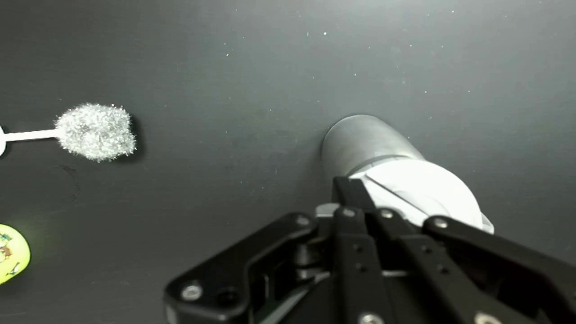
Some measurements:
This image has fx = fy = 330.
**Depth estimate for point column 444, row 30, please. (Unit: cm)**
37.8

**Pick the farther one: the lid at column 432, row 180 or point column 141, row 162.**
point column 141, row 162

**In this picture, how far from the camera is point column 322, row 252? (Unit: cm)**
12.4

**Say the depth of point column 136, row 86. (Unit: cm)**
42.6

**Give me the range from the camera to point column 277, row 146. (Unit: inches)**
16.9

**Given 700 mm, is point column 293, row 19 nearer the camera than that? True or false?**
true

